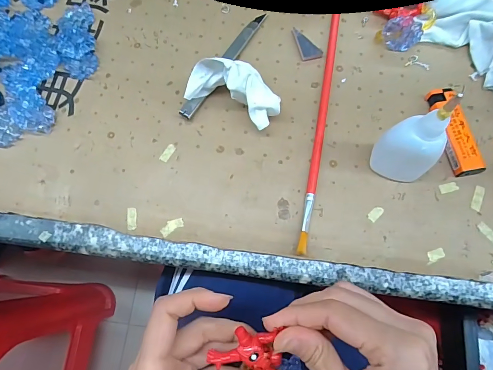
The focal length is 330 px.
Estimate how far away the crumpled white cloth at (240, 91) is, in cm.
28.5
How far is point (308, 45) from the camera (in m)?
0.324
